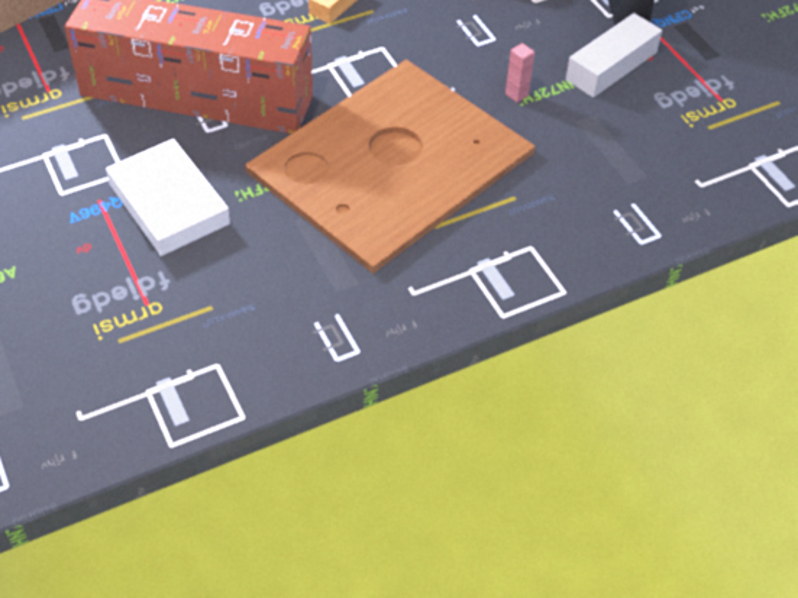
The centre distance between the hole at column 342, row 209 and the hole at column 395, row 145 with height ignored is 9 cm.
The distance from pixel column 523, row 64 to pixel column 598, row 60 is 8 cm.
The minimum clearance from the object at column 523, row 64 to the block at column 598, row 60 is 4 cm.
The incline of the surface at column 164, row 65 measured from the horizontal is 90°.
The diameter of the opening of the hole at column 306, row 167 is 4 cm.
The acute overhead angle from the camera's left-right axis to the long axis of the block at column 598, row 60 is 44°.
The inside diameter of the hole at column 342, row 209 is 1 cm.
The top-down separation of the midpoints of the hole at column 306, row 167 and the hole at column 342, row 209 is 6 cm.
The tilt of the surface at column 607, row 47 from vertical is 90°.
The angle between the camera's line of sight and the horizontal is 52°.
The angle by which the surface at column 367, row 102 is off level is 0°.
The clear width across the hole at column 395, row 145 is 5 cm.
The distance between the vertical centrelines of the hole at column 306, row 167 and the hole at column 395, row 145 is 8 cm.
